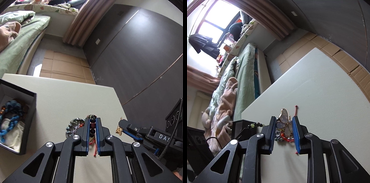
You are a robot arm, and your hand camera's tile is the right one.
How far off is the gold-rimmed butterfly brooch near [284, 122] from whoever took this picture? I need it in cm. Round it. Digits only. 12
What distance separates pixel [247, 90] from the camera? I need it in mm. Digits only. 566
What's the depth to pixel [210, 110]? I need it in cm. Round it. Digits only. 110
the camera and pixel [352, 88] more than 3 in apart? Yes.
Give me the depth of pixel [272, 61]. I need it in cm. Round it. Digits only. 131
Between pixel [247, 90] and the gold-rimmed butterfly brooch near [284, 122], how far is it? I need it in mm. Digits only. 499
